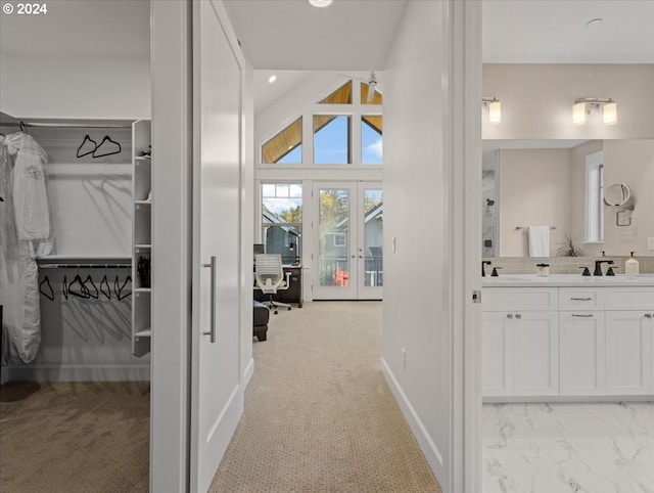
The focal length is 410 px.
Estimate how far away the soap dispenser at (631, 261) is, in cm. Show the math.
Edges: (632, 251), (632, 275)
Real span: about 18.9 cm
Span in the image = 275 - 251 = 24 px
Distance from the camera = focal length * real span / span in the image = 410 * 18.9 / 24 = 322.9 cm
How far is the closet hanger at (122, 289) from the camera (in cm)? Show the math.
Edges: (118, 277), (119, 301)
Real span: about 18.3 cm
Span in the image = sqrt((119 - 118)^2 + (301 - 277)^2) = 24 px
Distance from the camera = focal length * real span / span in the image = 410 * 18.3 / 24 = 312.6 cm
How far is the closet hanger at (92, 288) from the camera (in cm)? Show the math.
Edges: (87, 275), (97, 299)
Real span: about 20.3 cm
Span in the image = sqrt((97 - 87)^2 + (299 - 275)^2) = 26 px
Distance from the camera = focal length * real span / span in the image = 410 * 20.3 / 26 = 320.1 cm
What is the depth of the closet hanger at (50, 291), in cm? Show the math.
Edges: (43, 277), (53, 301)
Real span: about 20.0 cm
Span in the image = sqrt((53 - 43)^2 + (301 - 277)^2) = 26 px
Distance from the camera = focal length * real span / span in the image = 410 * 20.0 / 26 = 315.4 cm
